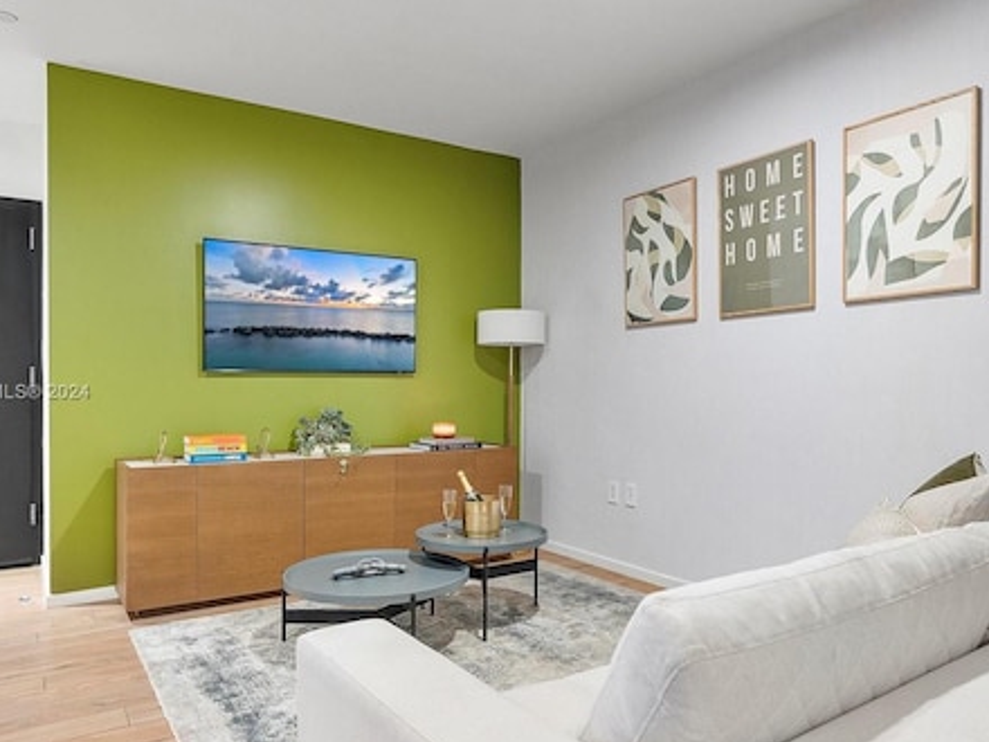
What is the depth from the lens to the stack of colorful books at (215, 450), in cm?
386.5
